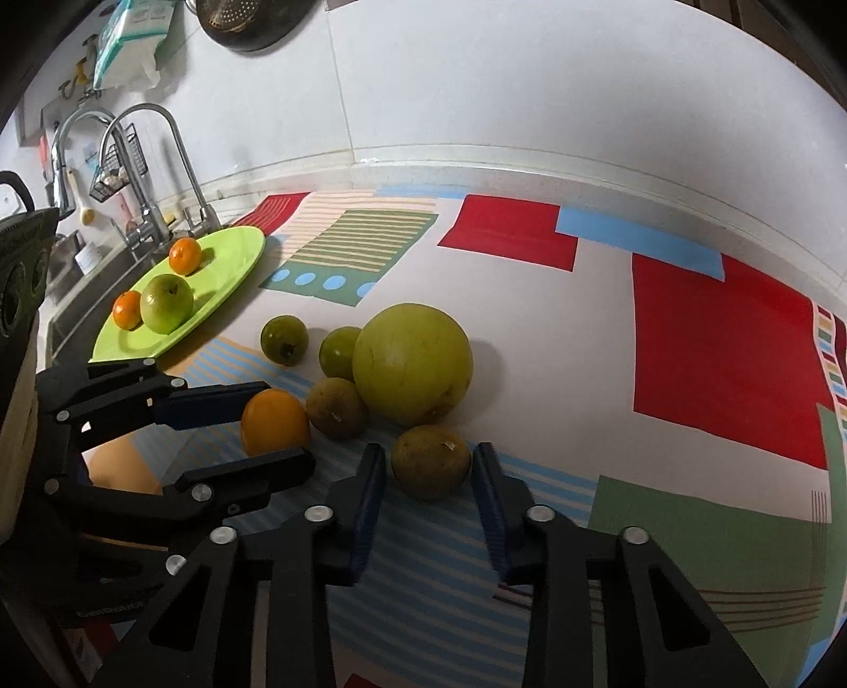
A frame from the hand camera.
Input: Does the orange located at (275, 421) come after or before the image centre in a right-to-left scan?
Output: after
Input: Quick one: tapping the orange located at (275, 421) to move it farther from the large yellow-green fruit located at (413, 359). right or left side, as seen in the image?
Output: right
